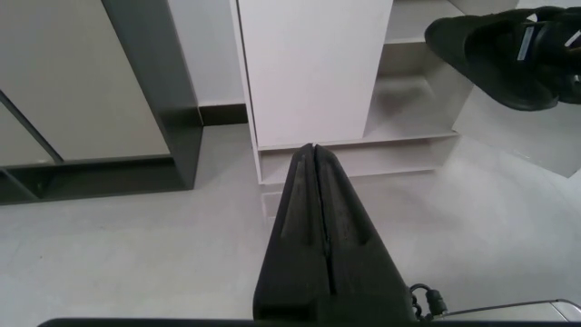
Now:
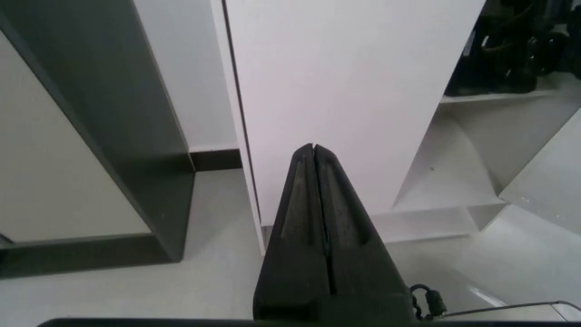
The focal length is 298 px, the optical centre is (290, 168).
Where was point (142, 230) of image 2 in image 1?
[163, 152]
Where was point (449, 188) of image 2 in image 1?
[412, 124]
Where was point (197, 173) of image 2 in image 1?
[205, 128]
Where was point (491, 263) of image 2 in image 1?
[450, 191]
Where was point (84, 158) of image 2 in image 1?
[127, 78]
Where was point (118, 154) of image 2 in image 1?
[149, 80]
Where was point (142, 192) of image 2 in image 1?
[164, 117]
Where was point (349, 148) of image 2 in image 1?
[323, 75]
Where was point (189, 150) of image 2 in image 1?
[198, 104]
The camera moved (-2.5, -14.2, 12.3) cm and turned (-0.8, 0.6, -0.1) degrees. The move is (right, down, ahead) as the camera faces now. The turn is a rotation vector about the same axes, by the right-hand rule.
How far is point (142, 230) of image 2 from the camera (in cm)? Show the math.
In image 1: (163, 152)
Lens distortion: small
With the camera's turn undone = (163, 152) rotated by (0.8, -0.6, 0.1) degrees = (159, 148)
Parallax in y = 148 - 230 = -82 px
Pixels from centre = 148 - 168 = -20 px
Depth = (focal length · move down - pixels from centre · move ahead) / parallax = (298 · (-14.2) - (-20) · 12.3) / (-82) = (-4231.6 - (-246)) / (-82) = -3985.6 / (-82) = 48.6 cm
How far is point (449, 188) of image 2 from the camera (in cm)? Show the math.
In image 1: (412, 124)
Lens distortion: small
With the camera's turn undone = (412, 124) rotated by (0.8, -0.6, 0.1) degrees = (409, 120)
Parallax in y = 120 - 188 = -68 px
Pixels from centre = 120 - 168 = -48 px
Depth = (focal length · move down - pixels from centre · move ahead) / parallax = (298 · (-14.2) - (-48) · 12.3) / (-68) = (-4231.6 - (-590.4)) / (-68) = -3641.2 / (-68) = 53.5 cm
